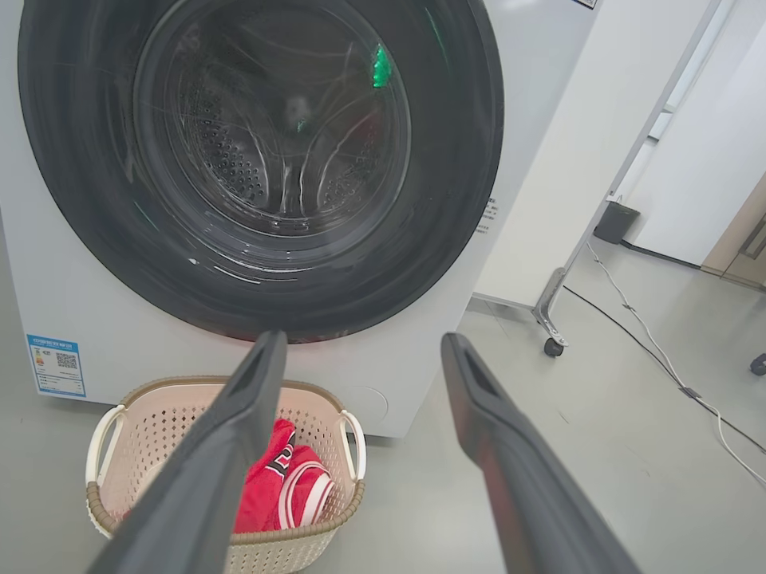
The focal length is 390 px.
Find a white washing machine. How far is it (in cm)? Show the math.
Pixel: (265, 152)
Opposite edges: (3, 218), (504, 218)
Apparent size = 504 - 3 = 501 px
Physical size ≈ 58.7 cm
Distance from the camera = focal length × physical size / apparent size = 390 × 58.7 / 501 = 45.7 cm
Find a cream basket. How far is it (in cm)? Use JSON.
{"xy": [152, 419], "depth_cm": 49.4}
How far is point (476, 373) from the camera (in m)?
0.087
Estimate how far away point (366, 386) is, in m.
0.610
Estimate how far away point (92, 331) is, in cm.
50.4
